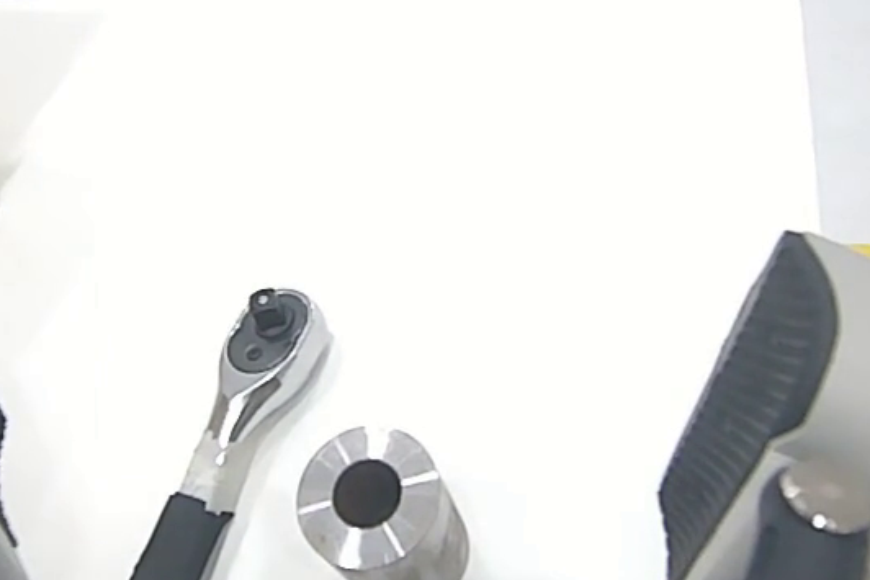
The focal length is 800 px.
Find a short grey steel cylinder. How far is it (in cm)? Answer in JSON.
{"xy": [383, 525], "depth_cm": 20.0}
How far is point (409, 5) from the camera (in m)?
0.39
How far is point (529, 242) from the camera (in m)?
0.30
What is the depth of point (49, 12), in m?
0.48
